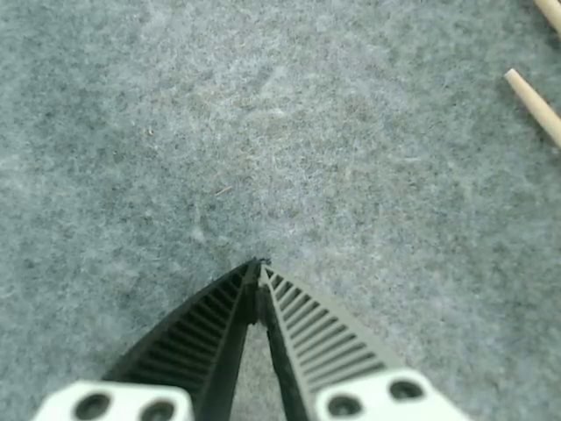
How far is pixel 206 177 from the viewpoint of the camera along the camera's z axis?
0.139m

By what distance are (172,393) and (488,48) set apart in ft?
0.491

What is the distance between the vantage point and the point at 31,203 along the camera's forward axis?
0.139 meters

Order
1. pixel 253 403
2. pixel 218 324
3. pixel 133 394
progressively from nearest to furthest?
pixel 133 394 → pixel 218 324 → pixel 253 403

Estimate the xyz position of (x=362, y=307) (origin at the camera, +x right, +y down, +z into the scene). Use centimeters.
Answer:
(2.8, 3.3, 13.4)

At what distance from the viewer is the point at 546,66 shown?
0.143 meters

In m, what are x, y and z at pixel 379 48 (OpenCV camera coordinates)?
(0.036, -0.058, 0.144)

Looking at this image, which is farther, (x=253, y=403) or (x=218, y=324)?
(x=253, y=403)

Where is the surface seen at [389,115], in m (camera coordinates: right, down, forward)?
(0.039, -0.033, 0.141)

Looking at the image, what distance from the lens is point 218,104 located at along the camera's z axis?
0.142 meters

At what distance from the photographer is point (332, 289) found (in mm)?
134

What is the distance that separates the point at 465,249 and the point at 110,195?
4.87 inches

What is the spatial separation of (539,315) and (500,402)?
3.1 centimetres

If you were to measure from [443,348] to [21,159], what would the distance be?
0.524 feet

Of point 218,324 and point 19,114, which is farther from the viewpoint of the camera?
point 19,114

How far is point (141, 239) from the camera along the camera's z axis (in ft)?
0.449

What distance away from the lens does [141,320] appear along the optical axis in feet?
0.438

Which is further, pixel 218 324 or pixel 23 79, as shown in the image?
pixel 23 79

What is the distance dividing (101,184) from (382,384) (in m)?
0.113

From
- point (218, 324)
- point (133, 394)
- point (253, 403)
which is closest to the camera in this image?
point (133, 394)

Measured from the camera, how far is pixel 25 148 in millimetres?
141

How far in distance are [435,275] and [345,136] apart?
0.186 feet

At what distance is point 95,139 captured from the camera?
141 millimetres
